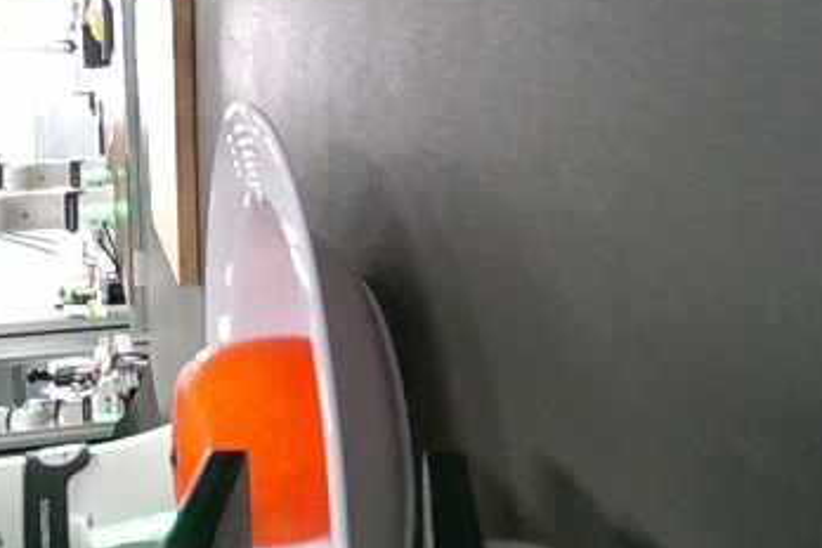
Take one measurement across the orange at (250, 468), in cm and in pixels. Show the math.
Physical size ≈ 6.0 cm
Opposite edges: (242, 342), (255, 545)
Size in pixels = √((255 - 242)² + (545 - 342)²) = 203 px
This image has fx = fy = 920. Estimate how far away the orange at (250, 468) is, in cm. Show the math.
Distance from the camera = focal length × physical size / size in pixels = 920 × 6.0 / 203 = 27.2 cm
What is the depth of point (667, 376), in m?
0.14
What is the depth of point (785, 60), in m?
0.11
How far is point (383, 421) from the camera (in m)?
0.23
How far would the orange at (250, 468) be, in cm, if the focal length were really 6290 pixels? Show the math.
Distance from the camera = focal length × physical size / size in pixels = 6290 × 6.0 / 203 = 185.9 cm
